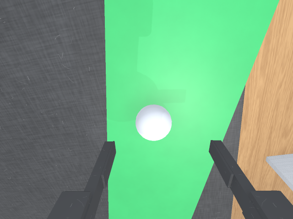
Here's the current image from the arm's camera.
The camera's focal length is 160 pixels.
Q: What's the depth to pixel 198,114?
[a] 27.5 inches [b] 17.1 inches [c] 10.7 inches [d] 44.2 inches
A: [c]
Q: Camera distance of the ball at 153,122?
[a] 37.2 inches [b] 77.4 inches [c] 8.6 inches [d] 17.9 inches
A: [c]
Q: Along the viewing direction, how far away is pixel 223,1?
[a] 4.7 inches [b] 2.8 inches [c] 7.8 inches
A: [c]
